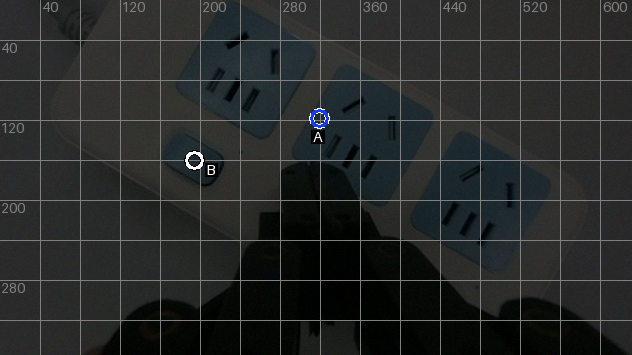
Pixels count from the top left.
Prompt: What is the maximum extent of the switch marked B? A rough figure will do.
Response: 0.02 meters or so.

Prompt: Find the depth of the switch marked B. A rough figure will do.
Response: Depth: 0.11 meters.

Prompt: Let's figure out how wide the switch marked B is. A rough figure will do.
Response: 0.01 meters wide.

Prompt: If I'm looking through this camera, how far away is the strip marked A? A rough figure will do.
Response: 0.12 meters from the camera.

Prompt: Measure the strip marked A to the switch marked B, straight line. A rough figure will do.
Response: Around 0.04 meters.

